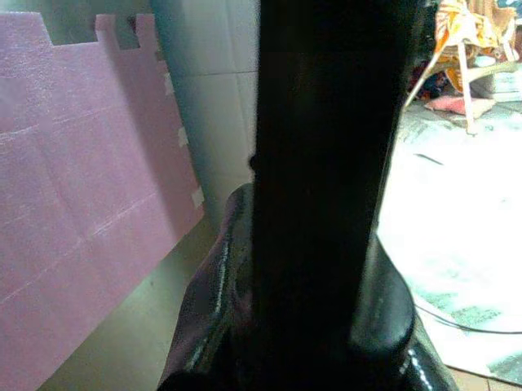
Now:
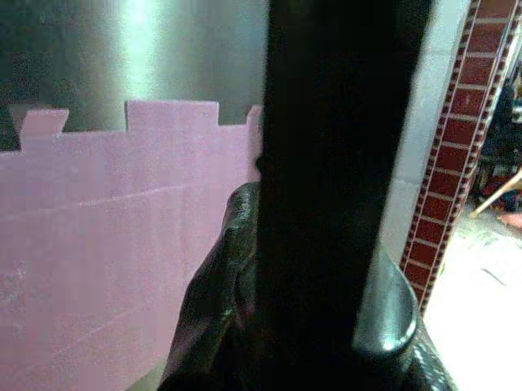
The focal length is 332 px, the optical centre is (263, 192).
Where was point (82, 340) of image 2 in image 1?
out of view
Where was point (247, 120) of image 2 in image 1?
[97, 35]
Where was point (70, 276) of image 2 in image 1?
out of view
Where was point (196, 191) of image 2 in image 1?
[53, 132]
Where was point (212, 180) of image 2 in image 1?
[74, 116]
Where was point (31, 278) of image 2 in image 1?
out of view
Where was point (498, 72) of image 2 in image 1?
out of view
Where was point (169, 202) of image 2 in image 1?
[14, 151]
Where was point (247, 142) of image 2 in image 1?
[109, 64]
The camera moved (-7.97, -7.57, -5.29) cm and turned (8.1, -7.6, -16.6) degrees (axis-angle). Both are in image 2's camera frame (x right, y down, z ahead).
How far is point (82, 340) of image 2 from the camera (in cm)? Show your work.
In image 1: out of view, so can't triangulate
Estimated depth ~ 39.8 cm
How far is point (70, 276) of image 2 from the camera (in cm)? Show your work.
In image 1: out of view, so can't triangulate
Estimated depth ~ 36.9 cm
